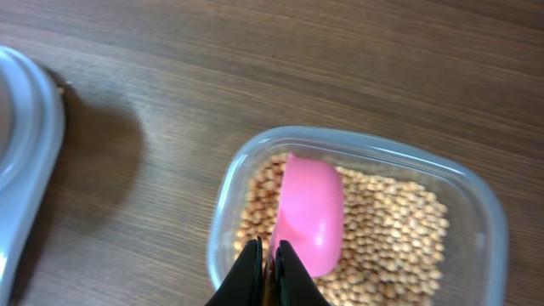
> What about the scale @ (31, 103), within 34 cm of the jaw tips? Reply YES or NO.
YES
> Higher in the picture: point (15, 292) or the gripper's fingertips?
the gripper's fingertips
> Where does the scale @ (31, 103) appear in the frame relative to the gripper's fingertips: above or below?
above
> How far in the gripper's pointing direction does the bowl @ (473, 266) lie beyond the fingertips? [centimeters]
4.5
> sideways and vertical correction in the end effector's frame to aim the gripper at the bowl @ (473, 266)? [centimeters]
11.7 to the right / 5.4 down
